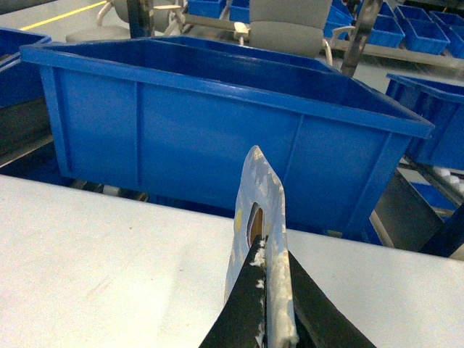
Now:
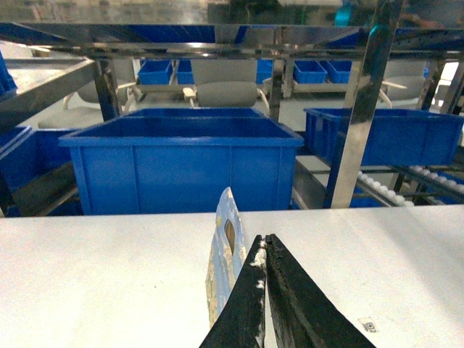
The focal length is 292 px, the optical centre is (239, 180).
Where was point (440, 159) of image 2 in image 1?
out of view
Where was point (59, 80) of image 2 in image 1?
out of view
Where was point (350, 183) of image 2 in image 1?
out of view
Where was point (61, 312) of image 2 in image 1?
out of view
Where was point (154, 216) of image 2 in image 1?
[154, 204]
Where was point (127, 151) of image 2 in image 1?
[128, 89]
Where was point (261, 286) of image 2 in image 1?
on the gripper
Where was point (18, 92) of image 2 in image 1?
out of view
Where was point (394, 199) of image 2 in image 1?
out of view
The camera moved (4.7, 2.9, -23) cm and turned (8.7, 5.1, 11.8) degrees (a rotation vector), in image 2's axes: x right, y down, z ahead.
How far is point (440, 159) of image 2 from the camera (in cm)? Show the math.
Match in image 1: out of view, so can't triangulate
Depth ≈ 103.1 cm
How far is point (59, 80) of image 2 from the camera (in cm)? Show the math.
Match in image 1: out of view, so can't triangulate
Depth ≈ 82.4 cm
